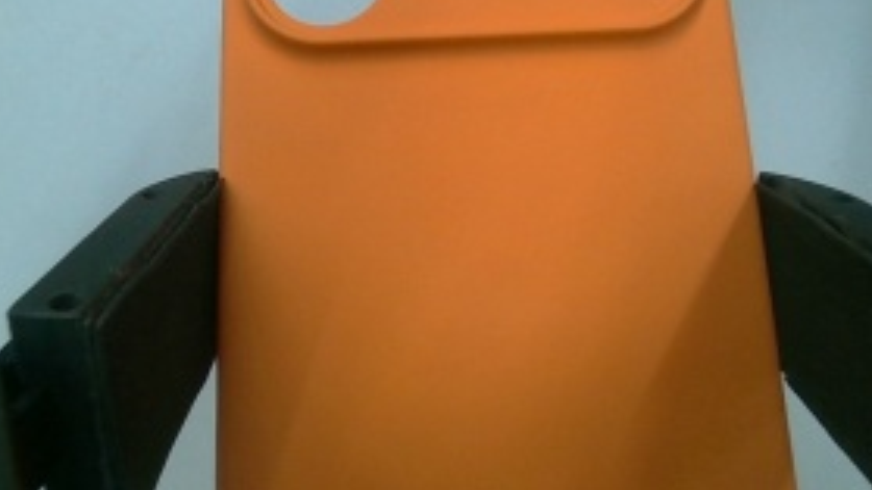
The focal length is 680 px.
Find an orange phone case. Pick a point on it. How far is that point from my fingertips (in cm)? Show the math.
Where the fingertips would meet: pixel (474, 210), depth ≈ 11.2 cm
Orange phone case: pixel (501, 379), depth ≈ 7.8 cm
Forward = object depth - fingertip depth = 7.8 - 11.2 = -3.4 cm
Right of the fingertips ≈ 0.0 cm
Down from the fingertips ≈ 1.7 cm
Total distance = sqrt(forward^2 + right^2 + down^2) = sqrt((-3.4)^2 + 0.0^2 + 1.7^2) = 3.8 cm
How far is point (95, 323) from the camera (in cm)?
5.8
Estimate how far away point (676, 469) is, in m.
0.076
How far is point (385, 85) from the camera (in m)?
0.085
